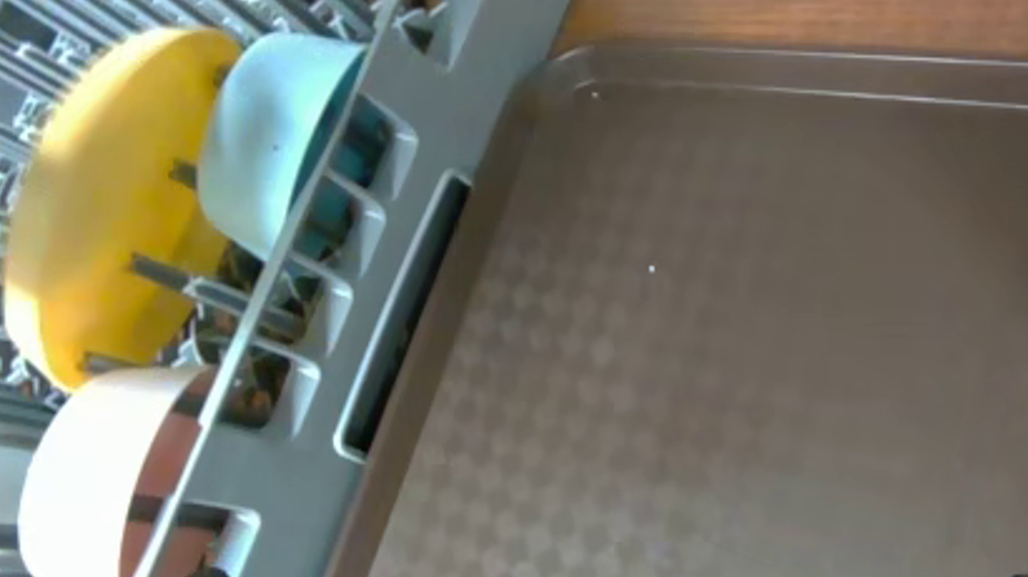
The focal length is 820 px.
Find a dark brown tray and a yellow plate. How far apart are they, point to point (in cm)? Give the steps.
Dark brown tray: pixel (755, 415), depth ≈ 33.2 cm
Yellow plate: pixel (104, 211), depth ≈ 33.7 cm
Difference in the image plane ≈ 28.4 cm
Depth difference = 33.7 - 33.2 = 0.5 cm
Distance = √(difference in the image plane² + depth difference²) = √(28.4² + 0.5²) = 28.4 cm
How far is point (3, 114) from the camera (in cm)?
64.5
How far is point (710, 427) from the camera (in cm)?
33.9
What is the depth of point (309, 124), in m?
0.34
